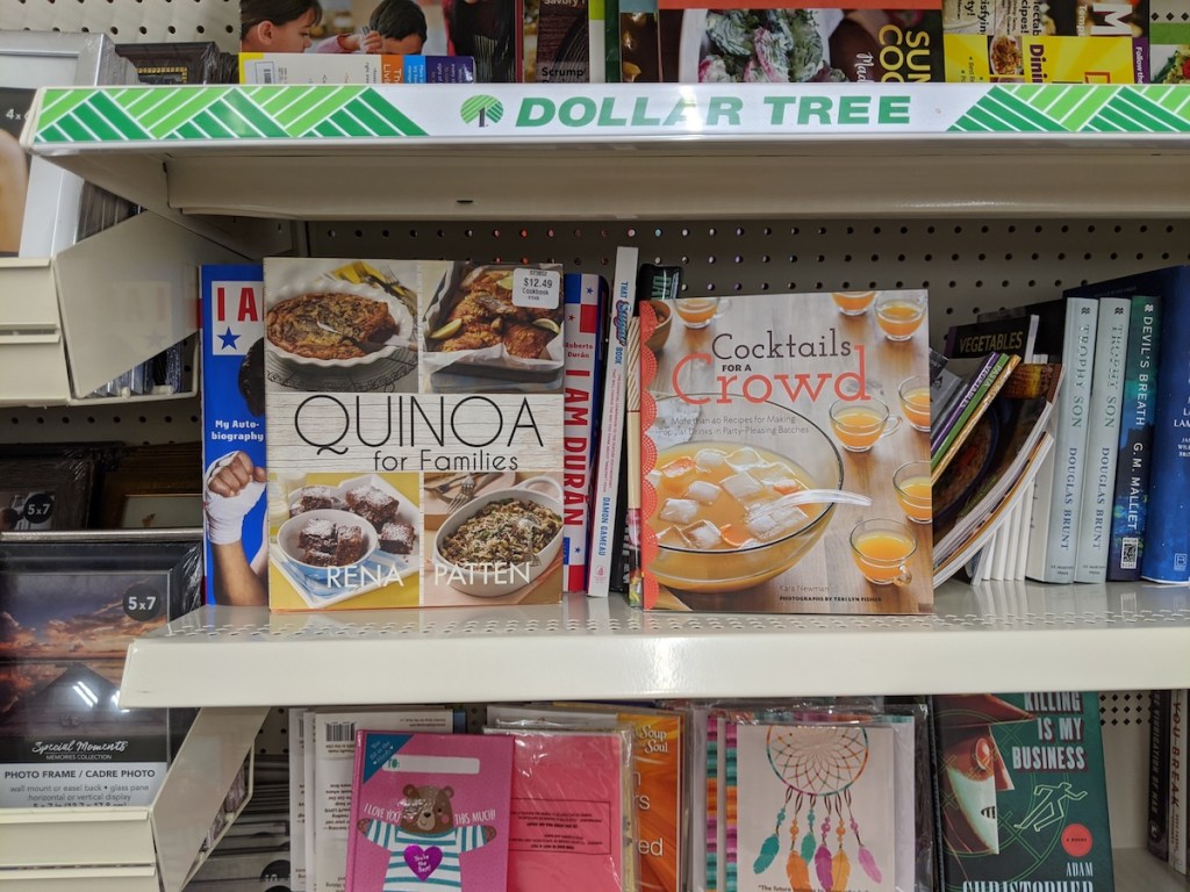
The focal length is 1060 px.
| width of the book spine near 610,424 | 0.015 m |
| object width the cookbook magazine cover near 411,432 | 0.196 m |
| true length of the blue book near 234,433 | 0.227 m |
